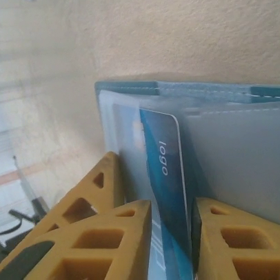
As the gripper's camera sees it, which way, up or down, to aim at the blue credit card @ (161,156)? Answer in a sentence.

To point straight at the blue credit card @ (161,156), the robot's hand shifts in its camera picture up.

